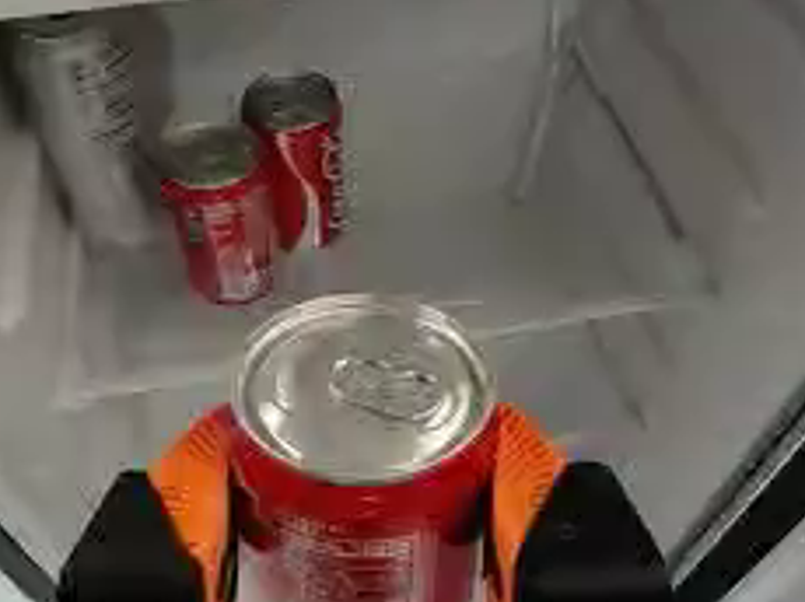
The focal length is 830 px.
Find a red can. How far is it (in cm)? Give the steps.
Position in the image: (208, 166)
Edges: (204, 127), (233, 303)
Span in pixels = sqrt((233 - 204)^2 + (303 - 127)^2) = 178 px
True span: about 10.2 cm
Distance from the camera = focal length * true span / span in pixels = 830 * 10.2 / 178 = 47.6 cm
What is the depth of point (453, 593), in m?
0.183
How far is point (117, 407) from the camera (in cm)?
49.8
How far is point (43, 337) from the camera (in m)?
0.453
